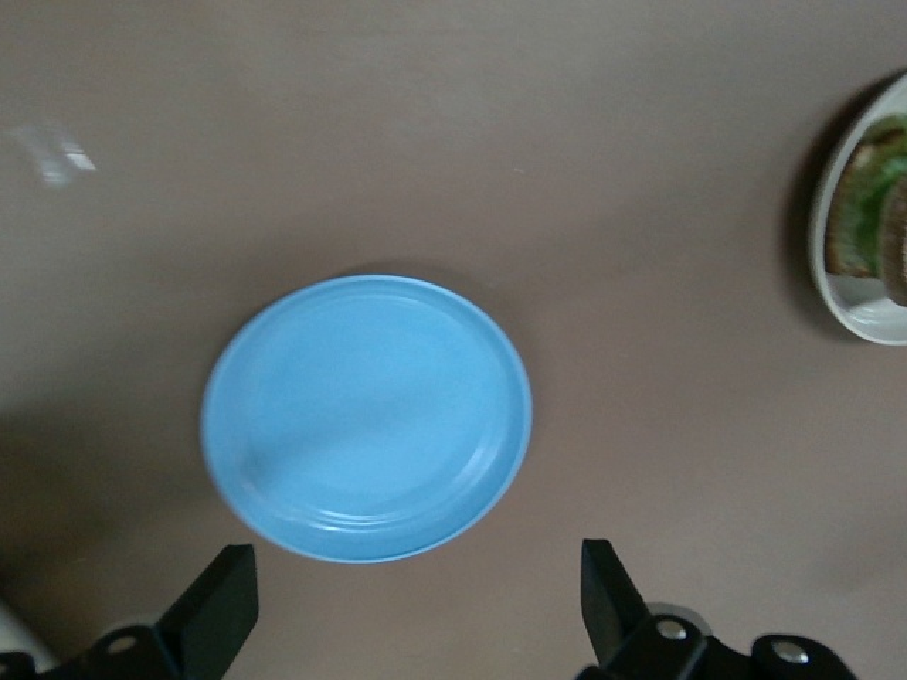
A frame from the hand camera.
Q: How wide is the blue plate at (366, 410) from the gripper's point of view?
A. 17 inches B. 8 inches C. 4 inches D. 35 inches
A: B.
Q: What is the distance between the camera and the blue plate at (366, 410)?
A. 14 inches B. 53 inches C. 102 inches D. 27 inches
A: A.
